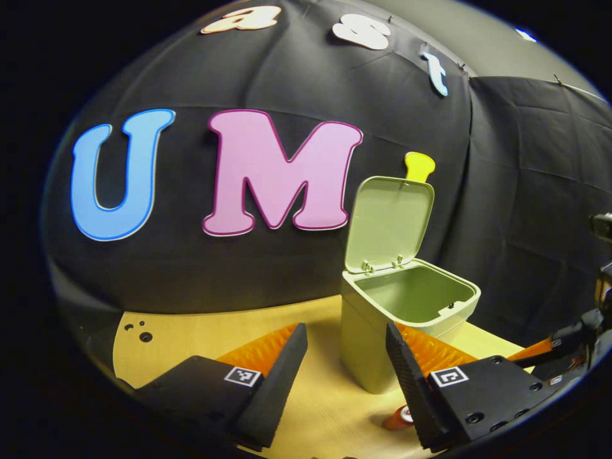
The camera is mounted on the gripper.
the lid @ (389,222) distance from lens (metres): 0.330
distance camera to the surface at (349,188) (metres): 0.467
the lid @ (389,222) distance from the surface at (364,281) (metres): 0.128
the surface at (364,281) observed depth (metres): 0.342
